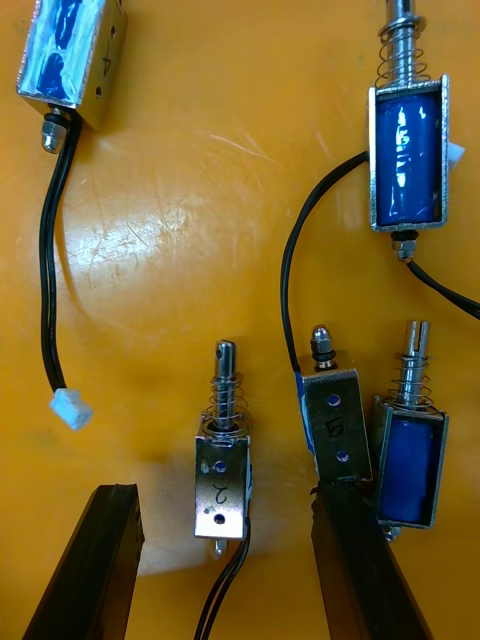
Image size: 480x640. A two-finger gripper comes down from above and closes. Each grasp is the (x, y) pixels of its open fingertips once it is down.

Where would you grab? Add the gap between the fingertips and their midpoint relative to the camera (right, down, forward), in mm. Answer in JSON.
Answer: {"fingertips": [[175, 440], [276, 438]], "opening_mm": 28, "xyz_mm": [-1, 36, 110]}

